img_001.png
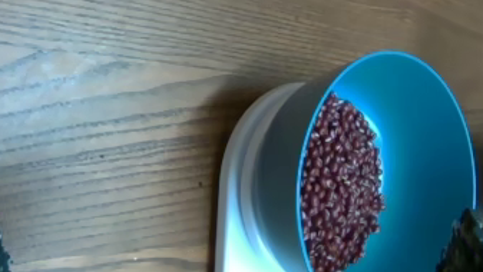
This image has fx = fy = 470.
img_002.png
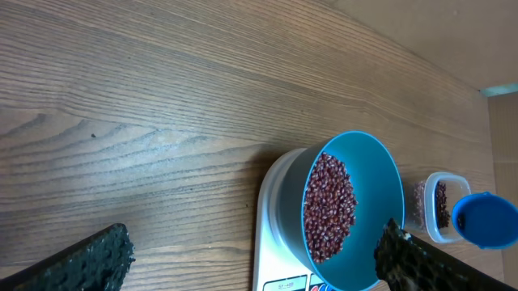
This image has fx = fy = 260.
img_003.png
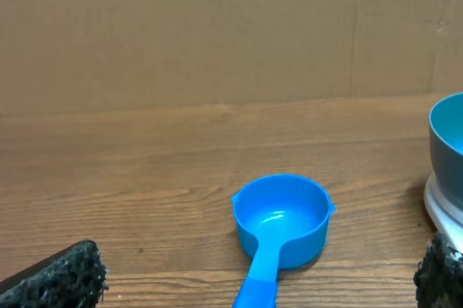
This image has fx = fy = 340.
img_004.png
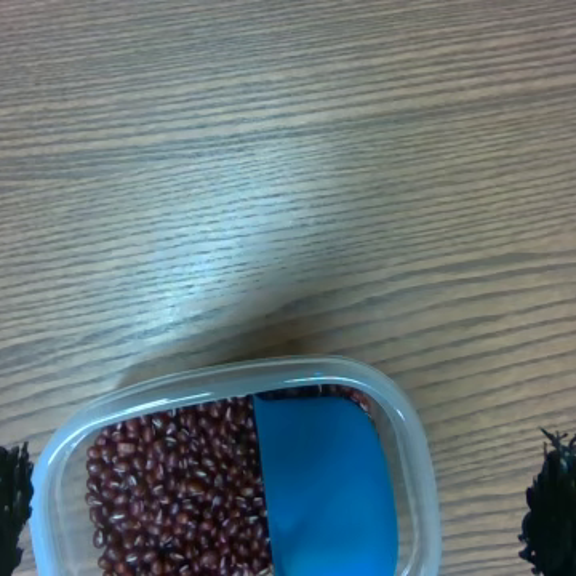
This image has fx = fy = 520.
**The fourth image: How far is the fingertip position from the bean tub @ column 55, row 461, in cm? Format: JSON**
{"estimate_cm": 14}

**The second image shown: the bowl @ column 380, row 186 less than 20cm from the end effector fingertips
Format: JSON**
{"estimate": false}

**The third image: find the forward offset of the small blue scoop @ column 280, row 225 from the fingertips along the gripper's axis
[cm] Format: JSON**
{"estimate_cm": 19}

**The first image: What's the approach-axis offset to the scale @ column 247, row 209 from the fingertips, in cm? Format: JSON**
{"estimate_cm": 16}

